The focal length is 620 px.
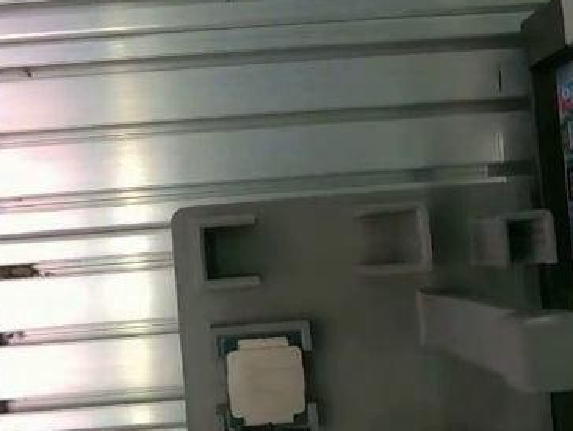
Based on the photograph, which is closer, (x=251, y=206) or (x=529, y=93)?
(x=251, y=206)

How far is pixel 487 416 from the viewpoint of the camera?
37.7 cm

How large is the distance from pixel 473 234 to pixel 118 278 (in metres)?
0.214

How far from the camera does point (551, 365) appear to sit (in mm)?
238

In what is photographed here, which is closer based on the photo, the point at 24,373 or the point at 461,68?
the point at 24,373

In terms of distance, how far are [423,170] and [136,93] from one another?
0.181 meters

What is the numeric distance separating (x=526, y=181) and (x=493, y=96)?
0.056 metres

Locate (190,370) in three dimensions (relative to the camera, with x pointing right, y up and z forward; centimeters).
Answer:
(-5.7, -9.1, 35.9)

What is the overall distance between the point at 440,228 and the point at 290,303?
10.1 centimetres

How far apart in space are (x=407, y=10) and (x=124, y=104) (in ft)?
0.605

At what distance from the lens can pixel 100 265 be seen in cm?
36.4

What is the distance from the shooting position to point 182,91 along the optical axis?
373mm

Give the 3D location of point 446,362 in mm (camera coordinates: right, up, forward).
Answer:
(95, -87, 375)

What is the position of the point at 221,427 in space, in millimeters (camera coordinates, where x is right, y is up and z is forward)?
(-37, -120, 350)

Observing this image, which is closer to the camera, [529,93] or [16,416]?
[16,416]

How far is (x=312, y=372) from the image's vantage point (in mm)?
367

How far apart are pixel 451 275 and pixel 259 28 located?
189 millimetres

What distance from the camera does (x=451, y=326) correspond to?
0.326 metres

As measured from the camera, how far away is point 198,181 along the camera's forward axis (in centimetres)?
37.2

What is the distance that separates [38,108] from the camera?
0.363 meters

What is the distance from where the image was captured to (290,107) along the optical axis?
0.379 meters
